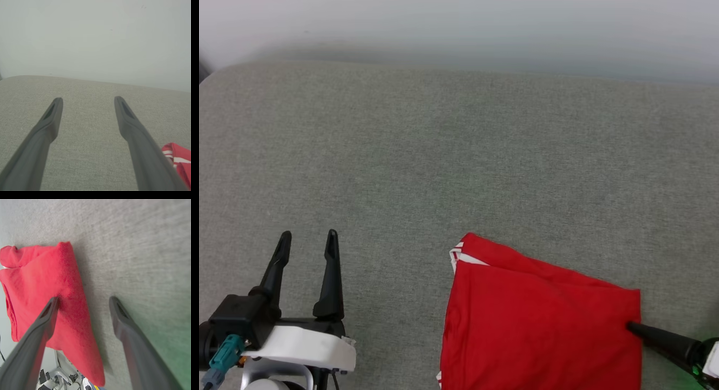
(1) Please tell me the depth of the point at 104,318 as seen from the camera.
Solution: Around 11 cm.
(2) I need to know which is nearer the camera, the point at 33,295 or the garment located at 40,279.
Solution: Pretty sure it's the garment located at 40,279.
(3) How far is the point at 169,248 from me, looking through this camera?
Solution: Close to 6 cm.
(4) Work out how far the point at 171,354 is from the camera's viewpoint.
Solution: Its depth is about 8 cm.
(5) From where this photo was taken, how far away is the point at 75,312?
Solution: Approximately 11 cm.
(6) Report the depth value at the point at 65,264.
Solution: I'd estimate 10 cm.
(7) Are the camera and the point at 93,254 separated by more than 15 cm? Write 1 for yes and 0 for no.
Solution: 0
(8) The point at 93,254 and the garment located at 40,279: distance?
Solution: Around 7 cm, point to point.
